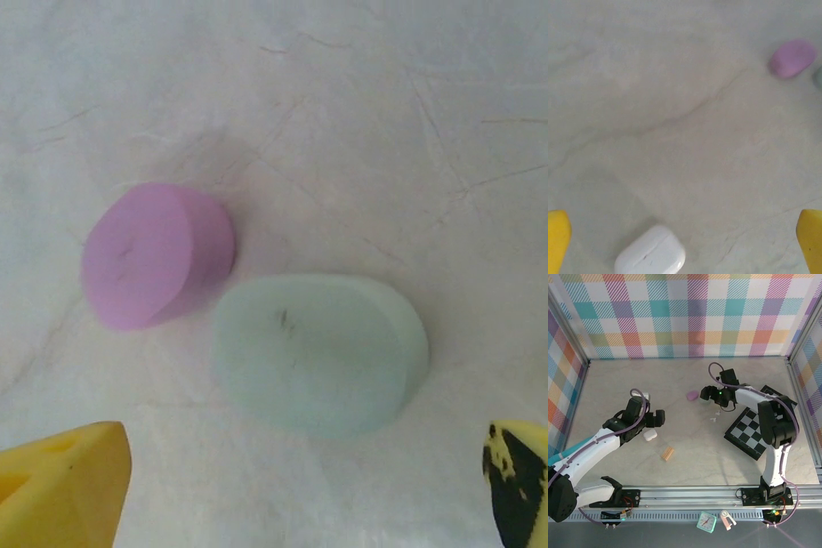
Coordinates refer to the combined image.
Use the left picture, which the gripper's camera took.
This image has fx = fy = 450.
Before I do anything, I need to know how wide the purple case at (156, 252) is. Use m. 0.059 m
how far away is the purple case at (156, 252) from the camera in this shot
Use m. 0.138 m
